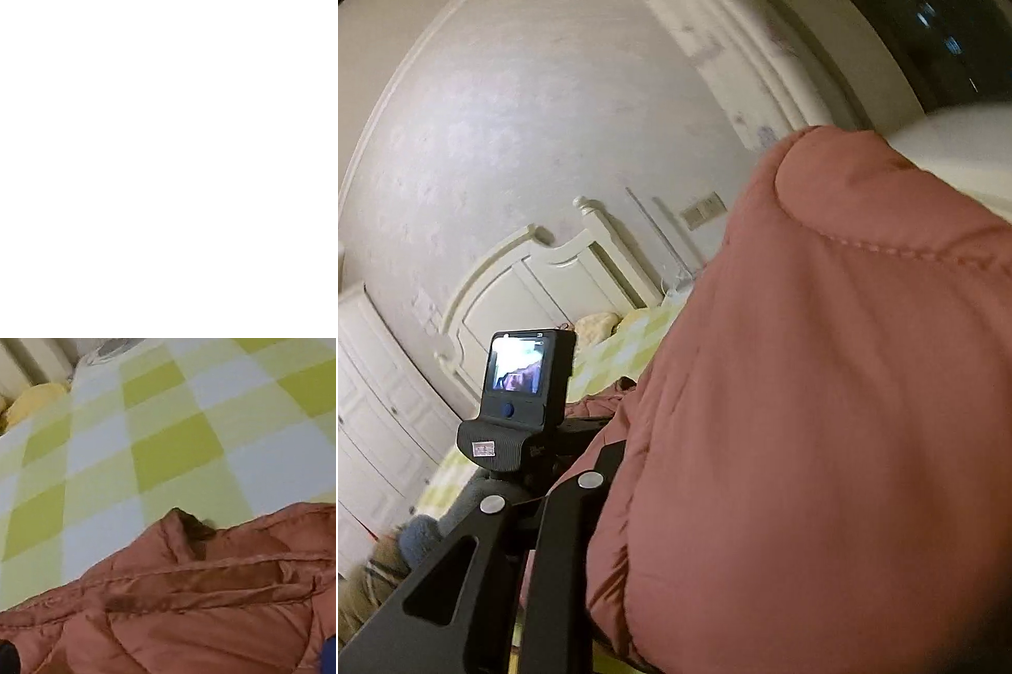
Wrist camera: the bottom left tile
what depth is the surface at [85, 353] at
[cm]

103.7 centimetres.

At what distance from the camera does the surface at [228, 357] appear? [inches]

11.8 inches.

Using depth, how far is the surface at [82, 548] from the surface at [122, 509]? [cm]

3.4 centimetres.

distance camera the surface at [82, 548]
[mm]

218 millimetres.

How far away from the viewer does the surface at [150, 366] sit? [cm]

35.2 centimetres.

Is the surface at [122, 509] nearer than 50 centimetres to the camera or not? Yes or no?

Yes.

